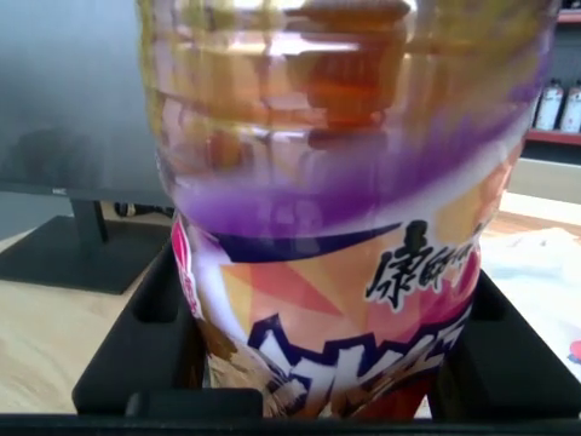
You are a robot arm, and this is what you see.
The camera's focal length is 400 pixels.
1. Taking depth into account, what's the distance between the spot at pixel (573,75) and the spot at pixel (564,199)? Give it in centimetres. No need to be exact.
159 cm
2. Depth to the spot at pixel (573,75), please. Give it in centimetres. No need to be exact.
160 cm
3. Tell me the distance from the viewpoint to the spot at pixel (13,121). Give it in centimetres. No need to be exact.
54 cm
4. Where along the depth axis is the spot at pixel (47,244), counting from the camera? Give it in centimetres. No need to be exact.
61 cm
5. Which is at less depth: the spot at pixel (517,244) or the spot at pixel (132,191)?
the spot at pixel (517,244)
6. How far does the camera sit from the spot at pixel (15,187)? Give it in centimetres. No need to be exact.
56 cm
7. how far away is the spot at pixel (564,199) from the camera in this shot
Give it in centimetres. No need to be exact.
37 cm
